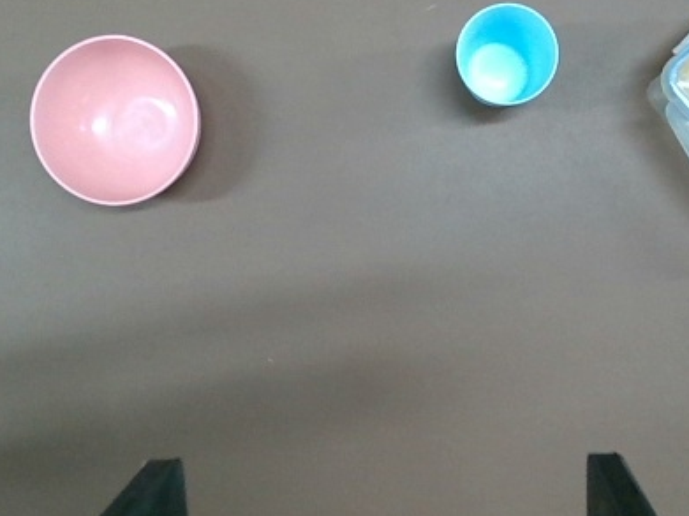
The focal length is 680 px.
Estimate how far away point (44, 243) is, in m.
0.594
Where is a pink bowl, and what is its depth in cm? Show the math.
Pixel: (115, 108)
Edge pixels: (54, 61), (174, 181)
Apparent span = sqrt((174 - 54)**2 + (181 - 61)**2) = 170 px
Real span ~ 13.1 cm
Depth = focal length * real span / apparent span = 680 * 13.1 / 170 = 52.4 cm
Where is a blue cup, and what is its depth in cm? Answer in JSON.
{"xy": [506, 44], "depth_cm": 58.3}
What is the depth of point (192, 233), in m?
0.593
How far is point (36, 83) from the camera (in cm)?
59.2
